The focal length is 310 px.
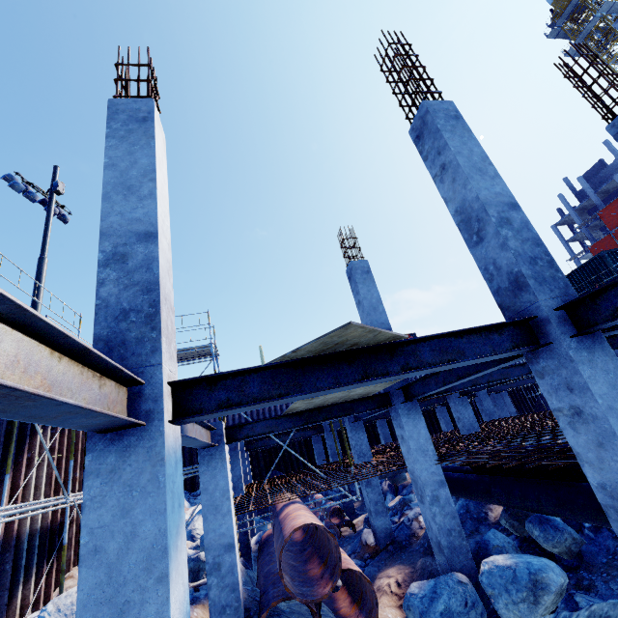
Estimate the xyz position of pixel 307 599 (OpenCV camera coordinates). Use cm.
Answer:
(-3, 563, 599)

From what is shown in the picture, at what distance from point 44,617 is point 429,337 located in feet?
26.7

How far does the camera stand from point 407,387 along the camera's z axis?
7.96 metres

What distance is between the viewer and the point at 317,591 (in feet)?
20.5

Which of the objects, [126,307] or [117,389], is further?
[126,307]

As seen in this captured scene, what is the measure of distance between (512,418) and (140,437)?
17765 millimetres

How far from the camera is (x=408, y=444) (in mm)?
7762

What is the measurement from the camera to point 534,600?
5.26 metres

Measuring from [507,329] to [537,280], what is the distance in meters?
0.76

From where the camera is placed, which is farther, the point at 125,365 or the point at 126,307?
the point at 126,307

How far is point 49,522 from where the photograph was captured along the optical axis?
31.6 ft

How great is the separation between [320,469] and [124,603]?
12028mm

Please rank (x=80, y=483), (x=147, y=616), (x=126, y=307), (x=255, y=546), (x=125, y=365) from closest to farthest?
(x=147, y=616), (x=125, y=365), (x=126, y=307), (x=80, y=483), (x=255, y=546)

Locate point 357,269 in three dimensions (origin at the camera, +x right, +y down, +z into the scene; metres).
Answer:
(1.55, -1.24, 9.80)

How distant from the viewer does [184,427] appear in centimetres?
478

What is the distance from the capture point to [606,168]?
176 ft

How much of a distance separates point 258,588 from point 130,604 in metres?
7.10

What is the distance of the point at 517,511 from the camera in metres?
8.14

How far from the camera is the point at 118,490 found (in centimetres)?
245

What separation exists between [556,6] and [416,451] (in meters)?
65.4

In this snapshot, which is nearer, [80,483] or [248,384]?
[248,384]

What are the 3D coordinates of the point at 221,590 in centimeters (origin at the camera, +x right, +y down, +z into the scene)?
(-171, 552, 605)

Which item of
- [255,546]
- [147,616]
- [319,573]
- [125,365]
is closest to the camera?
[147,616]
